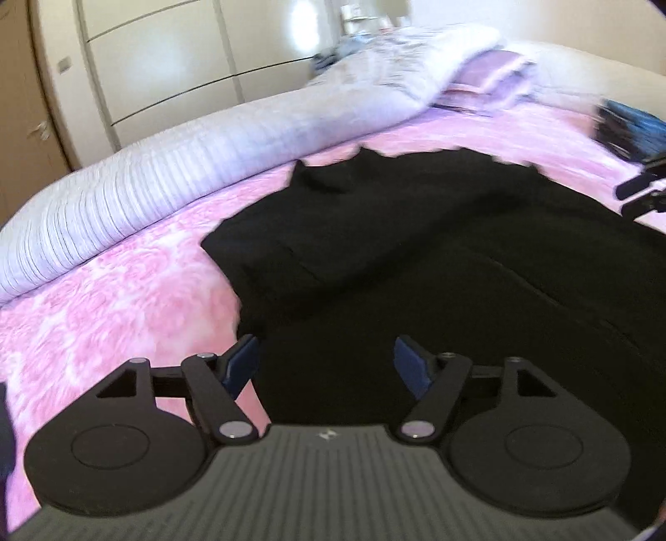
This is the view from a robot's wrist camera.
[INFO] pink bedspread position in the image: column 125, row 300
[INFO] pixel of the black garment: column 437, row 241
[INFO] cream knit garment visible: N
